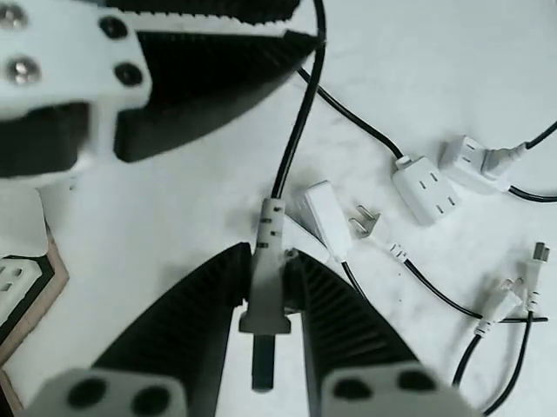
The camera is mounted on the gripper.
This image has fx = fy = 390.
Where along the depth axis is the white two-prong plug near (x=325, y=216), counting from the camera? Tell me briefly. Answer: 26.0 cm.
Tell me: the surface at (x=270, y=65) or the surface at (x=166, y=237), which is nearer the camera? Answer in a sentence. Answer: The surface at (x=270, y=65) sits closer.
Depth comparison between the grey plug near (x=265, y=300) and the surface at (x=461, y=113): which is farther? Answer in a sentence. Answer: The surface at (x=461, y=113) lies farther out.
how much further back is the surface at (x=160, y=262) compared to the surface at (x=208, y=322)
Tell me briefly. Answer: Approximately 16.4 cm.
